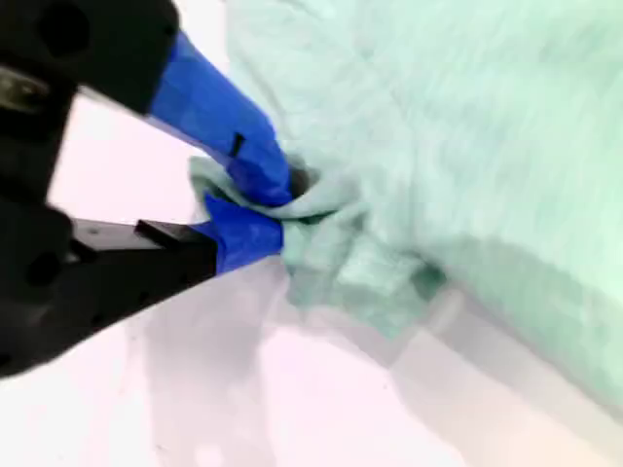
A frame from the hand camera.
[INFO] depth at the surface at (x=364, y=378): 5.2 inches
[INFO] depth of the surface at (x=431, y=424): 4.6 inches
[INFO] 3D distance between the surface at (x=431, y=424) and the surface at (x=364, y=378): 0.9 inches
